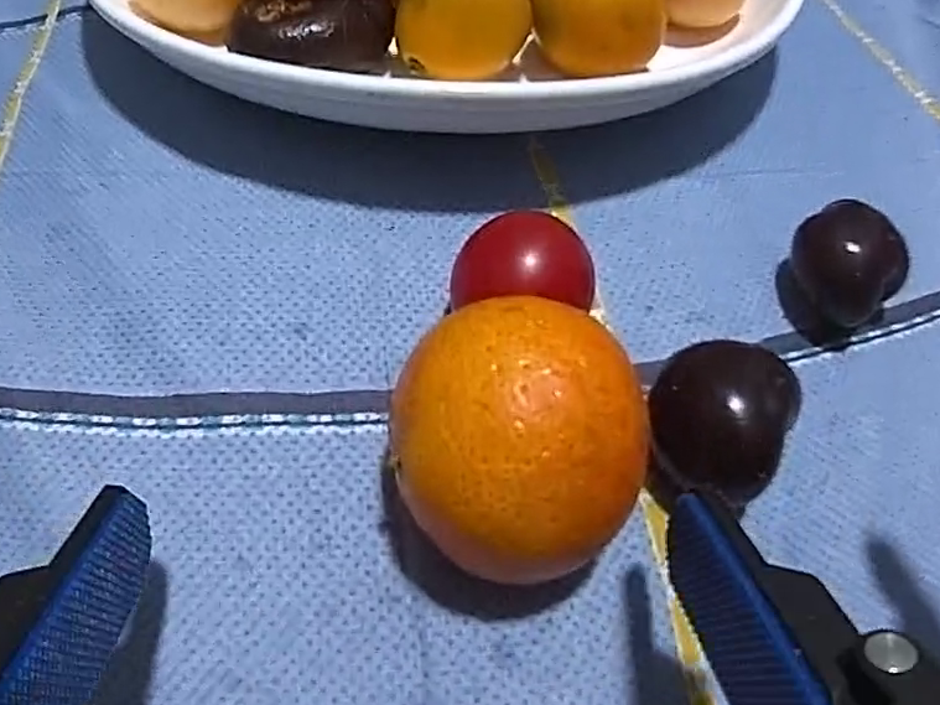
(1) If you slide a card upward over the picture from the bottom, which of the orange fruit at (517, 408) or the red tomato at (517, 257) disappears later?
Solution: the red tomato
(2) If the column index for the orange fruit at (517, 408) were accidentally copied from the dark fruit at (847, 257), would it be too small or too large, with columns numbered left to right?
Solution: too large
(3) Sliding the dark fruit at (847, 257) away from the orange fruit at (517, 408)? Push it right or left, as the camera sees it?
Solution: right
